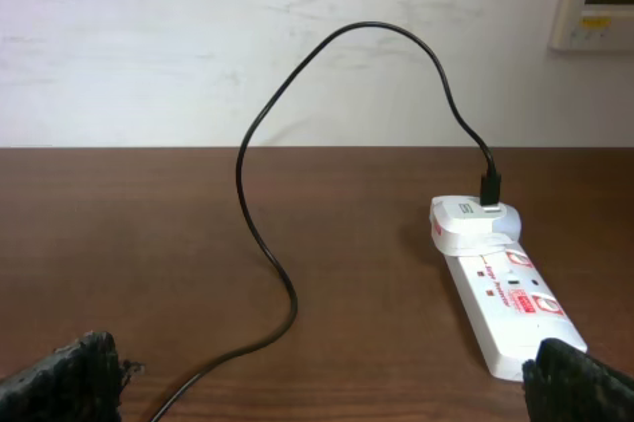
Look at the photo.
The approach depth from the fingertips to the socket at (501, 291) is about 19.1 centimetres.
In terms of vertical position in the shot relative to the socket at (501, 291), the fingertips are further down.
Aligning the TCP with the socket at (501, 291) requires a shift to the right.
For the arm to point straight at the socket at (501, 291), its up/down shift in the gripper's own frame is 12.5 centimetres down.
